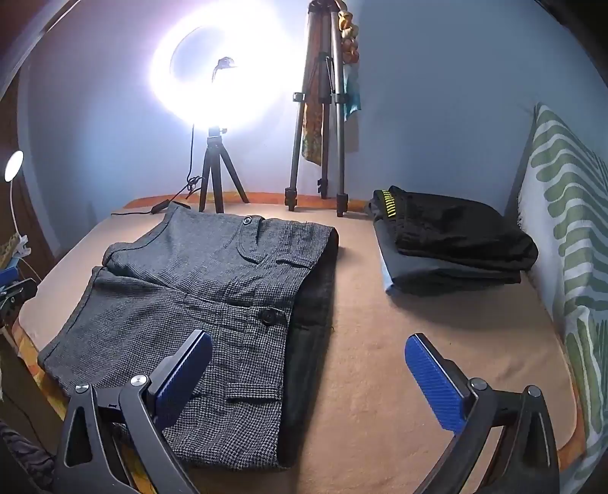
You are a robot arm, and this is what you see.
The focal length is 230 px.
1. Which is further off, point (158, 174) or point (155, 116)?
Point (158, 174).
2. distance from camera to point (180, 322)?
About 25.2 cm.
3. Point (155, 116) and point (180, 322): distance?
About 62.7 cm.
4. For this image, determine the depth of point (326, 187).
About 56.5 cm.
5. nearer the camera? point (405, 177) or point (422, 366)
Point (422, 366).
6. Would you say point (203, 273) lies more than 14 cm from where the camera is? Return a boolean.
True
